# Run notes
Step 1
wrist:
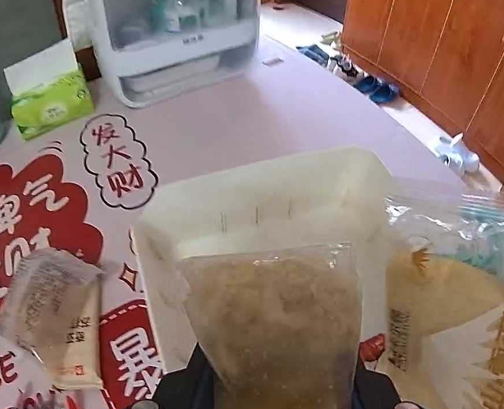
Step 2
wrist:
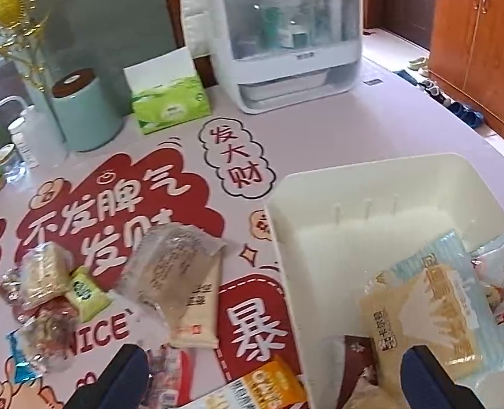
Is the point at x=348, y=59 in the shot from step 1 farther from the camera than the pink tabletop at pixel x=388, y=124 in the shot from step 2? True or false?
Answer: true
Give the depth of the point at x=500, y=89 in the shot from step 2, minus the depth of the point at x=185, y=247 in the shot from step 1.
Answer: 115.9 centimeters
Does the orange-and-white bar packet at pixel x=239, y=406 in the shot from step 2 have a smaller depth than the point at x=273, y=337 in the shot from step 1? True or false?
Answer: false
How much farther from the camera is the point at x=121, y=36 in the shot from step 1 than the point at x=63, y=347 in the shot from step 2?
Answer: 9.1 centimeters
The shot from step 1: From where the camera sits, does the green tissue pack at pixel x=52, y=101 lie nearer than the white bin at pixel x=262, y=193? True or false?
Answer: false
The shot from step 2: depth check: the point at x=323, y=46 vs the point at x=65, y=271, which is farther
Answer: the point at x=323, y=46
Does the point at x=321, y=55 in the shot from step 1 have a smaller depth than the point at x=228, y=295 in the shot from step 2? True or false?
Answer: false
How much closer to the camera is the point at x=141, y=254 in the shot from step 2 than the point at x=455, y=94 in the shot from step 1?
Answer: 119.2 centimeters
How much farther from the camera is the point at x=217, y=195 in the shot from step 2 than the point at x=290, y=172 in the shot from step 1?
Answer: 13.2 centimeters
